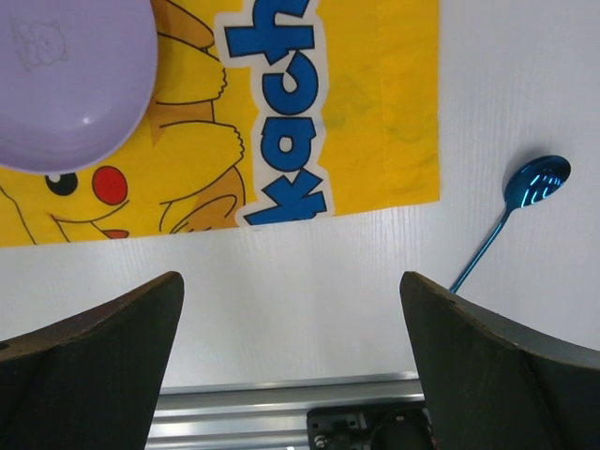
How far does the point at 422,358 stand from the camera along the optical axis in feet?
0.413

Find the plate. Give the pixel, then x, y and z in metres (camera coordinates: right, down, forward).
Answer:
(66,84), at (-0.186, -0.114, 0.289)

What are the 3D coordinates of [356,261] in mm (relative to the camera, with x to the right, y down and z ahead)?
(53, 31, 343)

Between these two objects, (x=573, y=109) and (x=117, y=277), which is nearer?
(x=573, y=109)

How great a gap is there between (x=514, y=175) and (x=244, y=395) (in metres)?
0.343

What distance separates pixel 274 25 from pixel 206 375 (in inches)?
13.41

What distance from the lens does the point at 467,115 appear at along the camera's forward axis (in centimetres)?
29.7

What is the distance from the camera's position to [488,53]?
281 mm

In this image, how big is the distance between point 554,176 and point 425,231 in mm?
109

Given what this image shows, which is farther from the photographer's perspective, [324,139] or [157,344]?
[324,139]

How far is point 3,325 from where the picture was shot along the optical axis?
37.2 centimetres

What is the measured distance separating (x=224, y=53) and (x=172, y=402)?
14.15 inches

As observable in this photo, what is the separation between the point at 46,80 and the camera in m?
0.287

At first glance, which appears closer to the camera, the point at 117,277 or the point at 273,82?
the point at 273,82

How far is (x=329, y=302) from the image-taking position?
35.8 cm

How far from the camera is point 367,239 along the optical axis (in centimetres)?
33.5

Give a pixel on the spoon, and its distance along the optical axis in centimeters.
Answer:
(526,197), 30.6 centimeters

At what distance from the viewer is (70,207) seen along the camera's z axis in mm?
327

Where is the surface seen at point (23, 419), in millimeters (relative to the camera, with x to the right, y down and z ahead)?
(-48, 33, 63)
